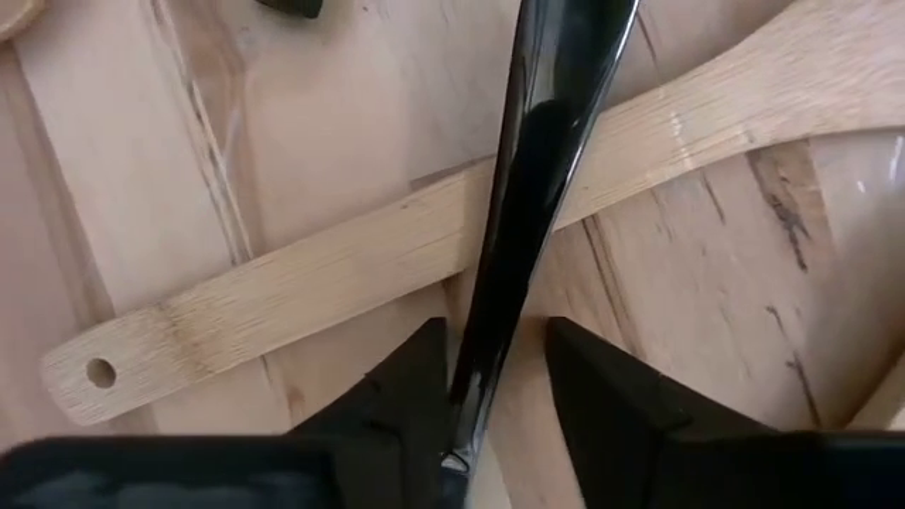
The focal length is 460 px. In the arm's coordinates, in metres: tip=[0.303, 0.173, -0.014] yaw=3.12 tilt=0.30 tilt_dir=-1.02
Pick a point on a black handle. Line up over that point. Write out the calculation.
Black handle: at (530, 168)
Spot straight below the gripper: (505, 332)
Gap right in the picture ≈ 0.005 m
Gap up in the picture ≈ 0.037 m
Picture right, in the arm's axes = (cos(yaw), sin(yaw)) = (cos(3.12), sin(3.12)) = (-1.000, 0.022)
Picture up, in the arm's axes = (-sin(yaw), cos(yaw)) = (-0.022, -1.000)
Move = gap right * picture right + gap up * picture up = 0.005 * (-1.000, 0.022) + 0.037 * (-0.022, -1.000) = (-0.006, -0.037) m
Target = tip + move = (0.303, 0.173) + (-0.006, -0.037) = (0.297, 0.136) m
Distance to move = sqrt((-0.006)^2 + (-0.037)^2) = 0.037 m
Already lined up (within 0.02 m)? 0.037 >= 0.02, so no
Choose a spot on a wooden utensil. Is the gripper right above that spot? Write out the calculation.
Wooden utensil: at (354, 269)
Spot straight below the gripper: (505, 332)
Gap right in the picture ≈ -0.035 m
Gap up in the picture ≈ 0.015 m
Picture right, in the arm's axes = (cos(yaw), sin(yaw)) = (cos(3.12), sin(3.12)) = (-1.000, 0.022)
Picture up, in the arm's axes = (-sin(yaw), cos(yaw)) = (-0.022, -1.000)
Move = gap right * picture right + gap up * picture up = -0.035 * (-1.000, 0.022) + 0.015 * (-0.022, -1.000) = (0.035, -0.016) m
Target = tip + move = (0.303, 0.173) + (0.035, -0.016) = (0.338, 0.157) m
Distance to move = sqrt(0.035^2 + (-0.016)^2) = 0.038 m
Lined up (within 0.02 m)? 0.038 >= 0.02, so no
